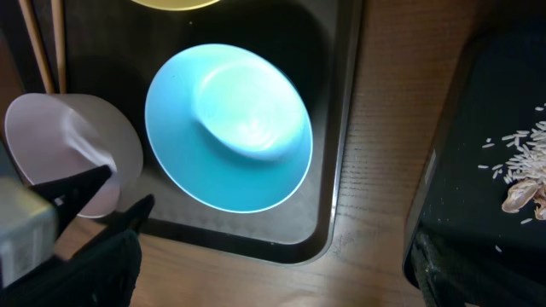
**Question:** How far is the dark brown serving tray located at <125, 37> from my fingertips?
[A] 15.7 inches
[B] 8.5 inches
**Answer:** B

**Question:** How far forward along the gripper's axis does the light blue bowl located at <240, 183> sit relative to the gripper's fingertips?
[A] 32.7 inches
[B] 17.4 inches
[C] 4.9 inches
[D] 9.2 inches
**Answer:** C

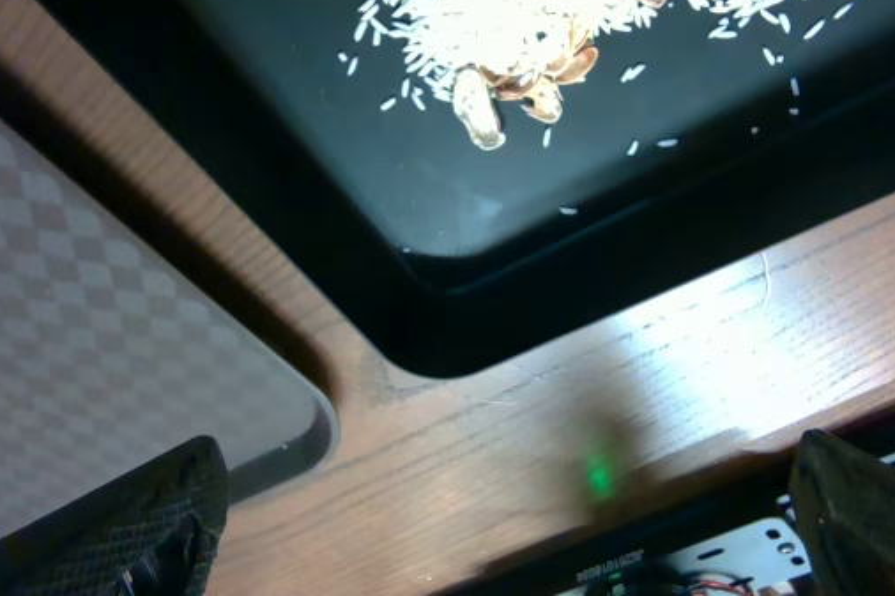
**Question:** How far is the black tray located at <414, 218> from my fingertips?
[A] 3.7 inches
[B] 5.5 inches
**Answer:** B

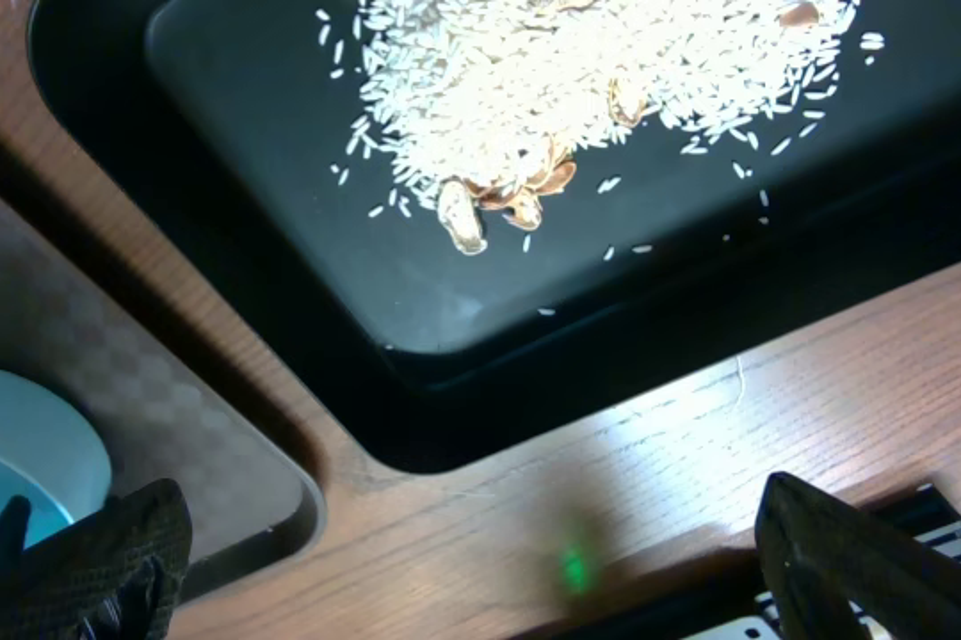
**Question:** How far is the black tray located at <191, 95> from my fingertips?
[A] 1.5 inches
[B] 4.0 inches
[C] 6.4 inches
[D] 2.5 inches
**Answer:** C

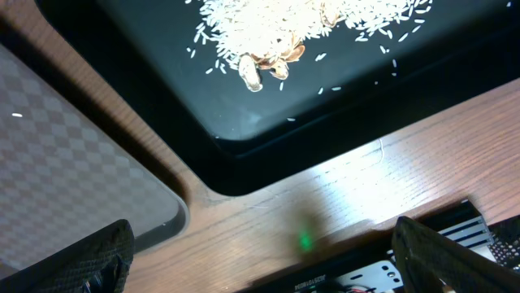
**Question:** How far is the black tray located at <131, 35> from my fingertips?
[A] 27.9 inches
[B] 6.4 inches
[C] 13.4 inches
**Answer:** B

